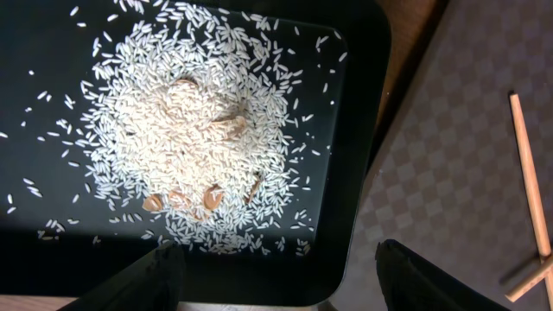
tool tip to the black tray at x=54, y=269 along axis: 0.06m
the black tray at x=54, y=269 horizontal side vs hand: left
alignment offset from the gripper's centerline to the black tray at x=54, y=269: 0.14m left and 0.07m down
